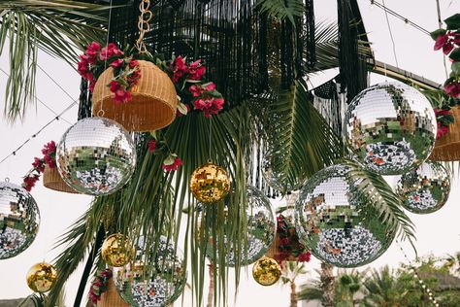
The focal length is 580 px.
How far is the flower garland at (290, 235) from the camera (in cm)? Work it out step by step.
Endpoints: (281, 214), (281, 262)
Real span ≈ 28.9 cm
Span in pixels = 262 - 214 = 48 px
Depth = focal length × real span / span in pixels = 580 × 28.9 / 48 = 349.2 cm
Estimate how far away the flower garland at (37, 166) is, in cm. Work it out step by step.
Endpoints: (55, 143), (22, 187)
Real span ≈ 34.3 cm
Span in pixels = √((55 - 22)² + (187 - 143)²) = 55 px
Depth = focal length × real span / span in pixels = 580 × 34.3 / 55 = 361.7 cm
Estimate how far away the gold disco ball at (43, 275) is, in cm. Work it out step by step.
Endpoints: (26, 277), (57, 277)
Real span ≈ 22.9 cm
Span in pixels = 57 - 26 = 31 px
Depth = focal length × real span / span in pixels = 580 × 22.9 / 31 = 428.5 cm
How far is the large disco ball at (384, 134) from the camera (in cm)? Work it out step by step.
Endpoints: (390, 82), (390, 175)
Real span ≈ 28.3 cm
Span in pixels = 175 - 82 = 93 px
Depth = focal length × real span / span in pixels = 580 × 28.3 / 93 = 176.5 cm
